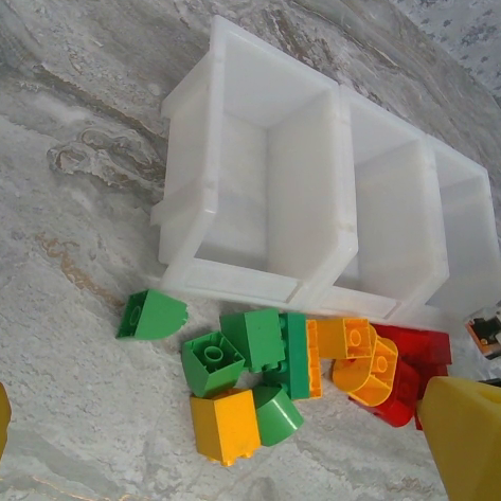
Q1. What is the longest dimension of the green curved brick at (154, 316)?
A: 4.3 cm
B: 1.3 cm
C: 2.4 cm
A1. A

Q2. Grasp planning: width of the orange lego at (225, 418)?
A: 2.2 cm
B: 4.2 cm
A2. B

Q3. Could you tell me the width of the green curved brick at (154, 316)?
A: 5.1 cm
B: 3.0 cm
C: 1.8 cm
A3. B

